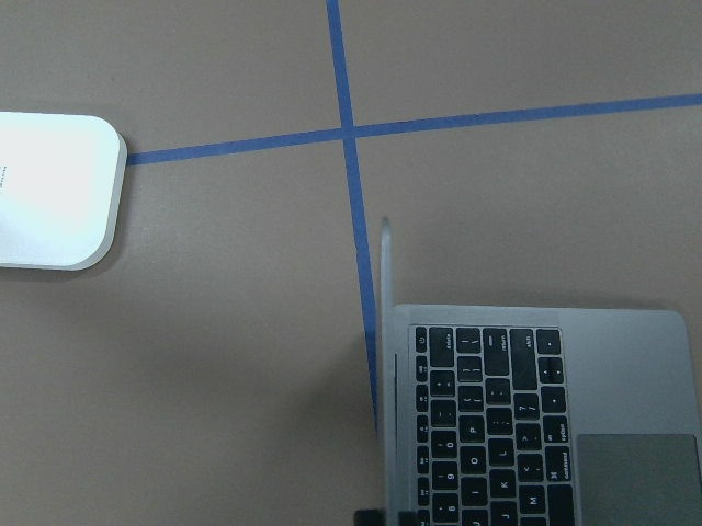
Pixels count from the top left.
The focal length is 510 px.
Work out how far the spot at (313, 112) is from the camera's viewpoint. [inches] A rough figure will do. About 16 in
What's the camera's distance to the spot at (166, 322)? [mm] About 368 mm
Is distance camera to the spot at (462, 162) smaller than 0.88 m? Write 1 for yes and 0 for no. 1
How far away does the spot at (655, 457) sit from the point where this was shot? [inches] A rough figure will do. About 13 in
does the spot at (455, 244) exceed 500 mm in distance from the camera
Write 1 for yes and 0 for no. 0
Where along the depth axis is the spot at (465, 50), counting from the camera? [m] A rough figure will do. About 0.42 m
